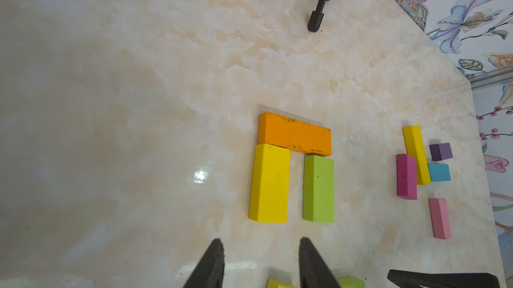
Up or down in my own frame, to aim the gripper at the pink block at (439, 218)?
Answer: down
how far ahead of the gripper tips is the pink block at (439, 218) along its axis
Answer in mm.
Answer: about 184 mm
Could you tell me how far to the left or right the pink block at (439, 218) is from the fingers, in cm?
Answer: 29.4 cm to the right
